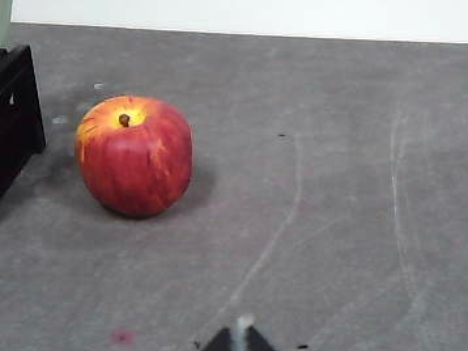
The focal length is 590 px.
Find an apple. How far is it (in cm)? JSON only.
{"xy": [132, 138], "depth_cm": 34.2}
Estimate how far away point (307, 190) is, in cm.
41.9
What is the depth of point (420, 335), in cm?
30.1
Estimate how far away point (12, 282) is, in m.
0.32
